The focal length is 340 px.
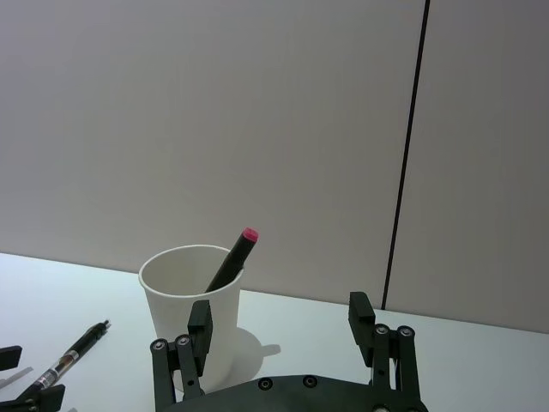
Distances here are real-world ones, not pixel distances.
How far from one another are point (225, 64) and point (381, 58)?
165 millimetres

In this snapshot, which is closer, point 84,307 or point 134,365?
point 134,365

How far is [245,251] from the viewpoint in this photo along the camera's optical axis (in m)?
0.289

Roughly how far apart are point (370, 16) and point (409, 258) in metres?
0.267

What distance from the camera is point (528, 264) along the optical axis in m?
0.371

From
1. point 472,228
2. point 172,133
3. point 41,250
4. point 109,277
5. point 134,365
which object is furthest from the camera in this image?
point 41,250

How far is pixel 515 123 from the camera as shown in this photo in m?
0.327

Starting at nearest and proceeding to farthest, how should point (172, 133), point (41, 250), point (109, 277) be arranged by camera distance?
1. point (172, 133)
2. point (109, 277)
3. point (41, 250)

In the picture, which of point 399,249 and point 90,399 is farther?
point 399,249

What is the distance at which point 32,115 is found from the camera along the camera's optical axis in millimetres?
449

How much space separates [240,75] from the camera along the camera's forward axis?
0.371 metres

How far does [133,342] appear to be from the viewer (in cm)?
37.0

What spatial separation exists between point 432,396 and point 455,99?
28.7 cm

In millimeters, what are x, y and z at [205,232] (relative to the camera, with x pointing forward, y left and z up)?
(454, 89, -34)

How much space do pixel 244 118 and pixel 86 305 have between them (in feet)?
1.017

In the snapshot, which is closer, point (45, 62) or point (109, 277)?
point (45, 62)

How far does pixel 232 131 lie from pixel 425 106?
211mm

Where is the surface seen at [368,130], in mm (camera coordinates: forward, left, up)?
(361, -103, 82)

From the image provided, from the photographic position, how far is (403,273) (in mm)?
410

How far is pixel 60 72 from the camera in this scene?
41.7 centimetres

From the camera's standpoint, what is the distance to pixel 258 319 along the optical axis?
41.3 cm

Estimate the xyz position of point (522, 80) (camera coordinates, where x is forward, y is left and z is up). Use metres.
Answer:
(0.313, -0.235, 0.118)

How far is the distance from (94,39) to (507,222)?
51.0 centimetres
